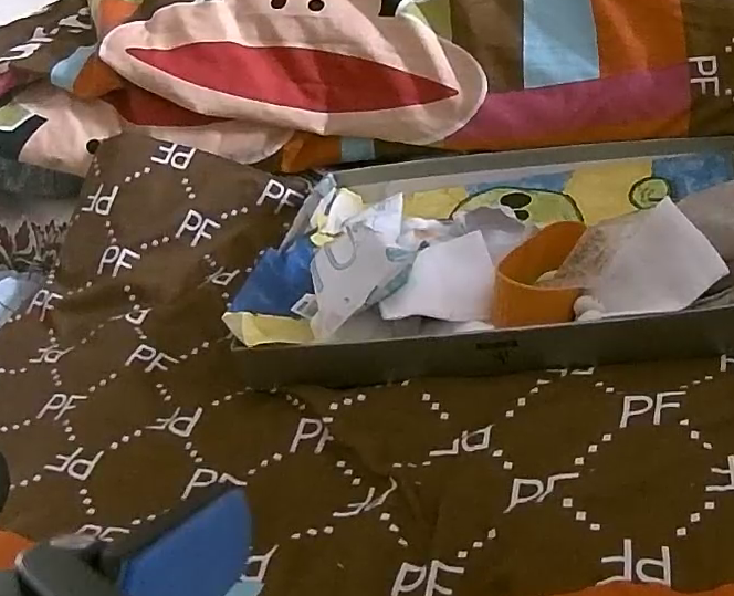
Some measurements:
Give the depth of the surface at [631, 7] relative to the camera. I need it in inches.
30.1 in
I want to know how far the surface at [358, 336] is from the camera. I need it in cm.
61.1 cm
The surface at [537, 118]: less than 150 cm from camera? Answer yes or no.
yes
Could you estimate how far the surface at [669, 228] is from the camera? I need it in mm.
553 mm
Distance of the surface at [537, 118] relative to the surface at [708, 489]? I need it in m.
0.499 m
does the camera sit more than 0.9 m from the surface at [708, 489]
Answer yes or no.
no
